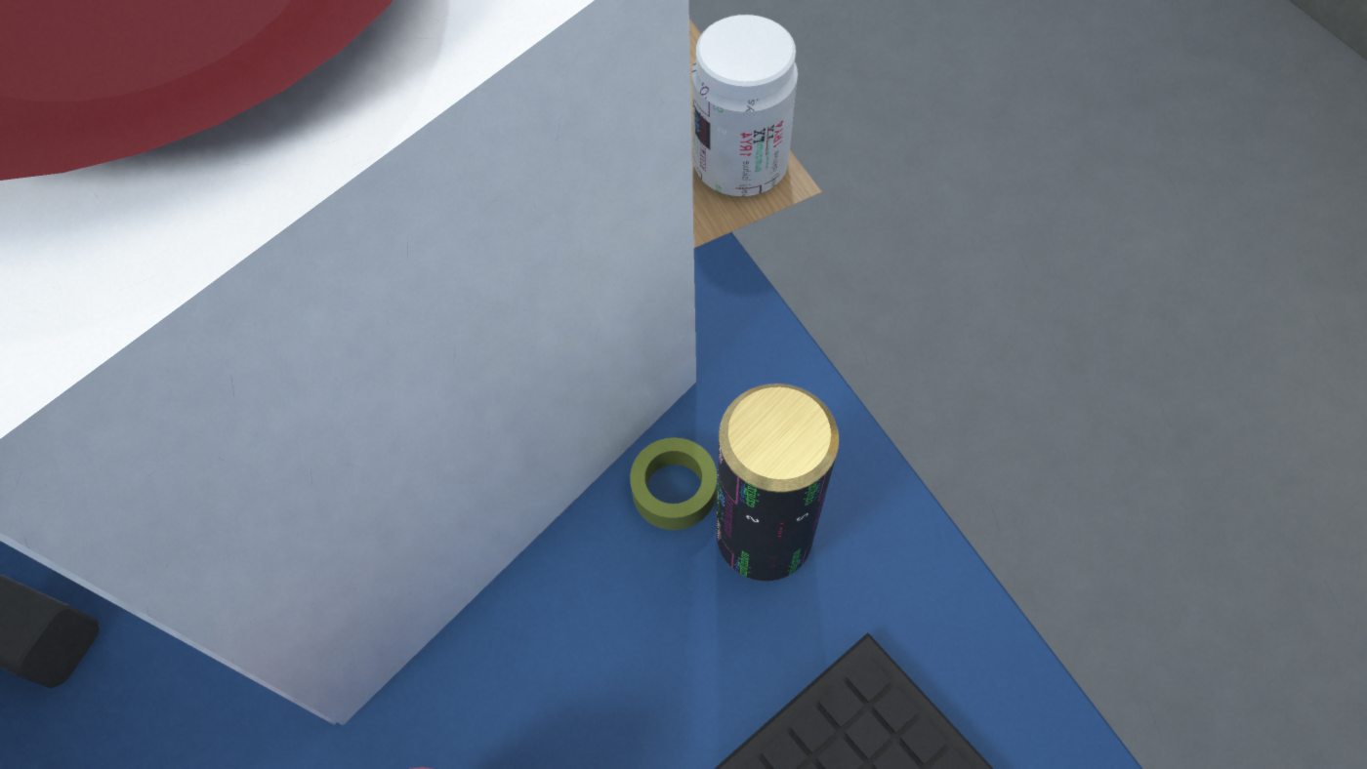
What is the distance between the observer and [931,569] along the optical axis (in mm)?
545

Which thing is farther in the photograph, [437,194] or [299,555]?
[299,555]

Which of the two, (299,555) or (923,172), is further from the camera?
(923,172)

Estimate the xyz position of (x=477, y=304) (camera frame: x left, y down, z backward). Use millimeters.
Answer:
(77, -30, -371)

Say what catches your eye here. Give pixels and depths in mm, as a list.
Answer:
- can (772,478): 427 mm

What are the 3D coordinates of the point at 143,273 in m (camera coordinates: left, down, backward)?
(0.146, -0.030, -0.269)

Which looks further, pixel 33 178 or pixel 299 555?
pixel 299 555

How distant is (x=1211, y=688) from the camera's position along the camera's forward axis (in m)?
1.242

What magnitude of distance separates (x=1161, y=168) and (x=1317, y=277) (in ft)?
0.951

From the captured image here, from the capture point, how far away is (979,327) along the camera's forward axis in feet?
4.927

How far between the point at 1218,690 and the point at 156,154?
1.332 m

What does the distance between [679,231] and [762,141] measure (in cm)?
18.5

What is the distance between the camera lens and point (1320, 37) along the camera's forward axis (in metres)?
1.777

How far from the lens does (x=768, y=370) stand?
60.7cm

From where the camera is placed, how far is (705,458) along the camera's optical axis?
55.9 centimetres

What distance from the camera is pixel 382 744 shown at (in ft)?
1.662

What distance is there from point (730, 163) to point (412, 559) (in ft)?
1.064

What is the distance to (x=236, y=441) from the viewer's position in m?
0.314
